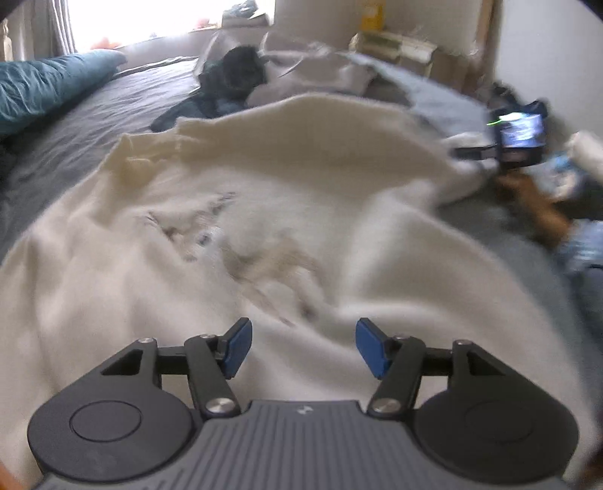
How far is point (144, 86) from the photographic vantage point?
2.012 ft

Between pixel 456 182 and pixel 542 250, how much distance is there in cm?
14.0

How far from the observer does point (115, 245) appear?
0.653 ft

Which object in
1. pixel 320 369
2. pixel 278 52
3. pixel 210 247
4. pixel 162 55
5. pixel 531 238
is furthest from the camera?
pixel 162 55

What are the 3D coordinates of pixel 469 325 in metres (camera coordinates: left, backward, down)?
(-0.119, -0.172, 0.047)

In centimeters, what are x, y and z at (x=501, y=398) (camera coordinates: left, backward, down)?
(-5.3, -5.5, 3.7)

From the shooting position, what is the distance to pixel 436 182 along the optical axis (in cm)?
28.9

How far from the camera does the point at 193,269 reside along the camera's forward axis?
191 mm

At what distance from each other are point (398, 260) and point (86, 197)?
320 millimetres

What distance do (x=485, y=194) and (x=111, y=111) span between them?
0.750 meters

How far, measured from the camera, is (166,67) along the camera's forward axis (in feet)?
2.658

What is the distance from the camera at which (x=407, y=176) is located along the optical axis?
295mm

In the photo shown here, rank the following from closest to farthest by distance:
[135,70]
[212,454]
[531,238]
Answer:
[212,454] < [531,238] < [135,70]

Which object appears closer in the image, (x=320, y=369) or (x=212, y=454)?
(x=212, y=454)

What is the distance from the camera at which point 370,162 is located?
0.299 meters

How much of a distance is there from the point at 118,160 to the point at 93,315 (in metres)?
0.201

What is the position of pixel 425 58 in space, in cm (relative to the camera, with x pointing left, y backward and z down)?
(-75.8, -129.6, -123.7)

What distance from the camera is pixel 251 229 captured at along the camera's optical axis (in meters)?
0.224

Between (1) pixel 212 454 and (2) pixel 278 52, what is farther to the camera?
(2) pixel 278 52

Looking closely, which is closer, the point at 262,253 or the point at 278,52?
the point at 262,253

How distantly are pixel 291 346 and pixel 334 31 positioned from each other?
93.02 inches

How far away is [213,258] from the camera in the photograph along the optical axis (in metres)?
0.199

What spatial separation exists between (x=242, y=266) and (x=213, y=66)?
1.243ft
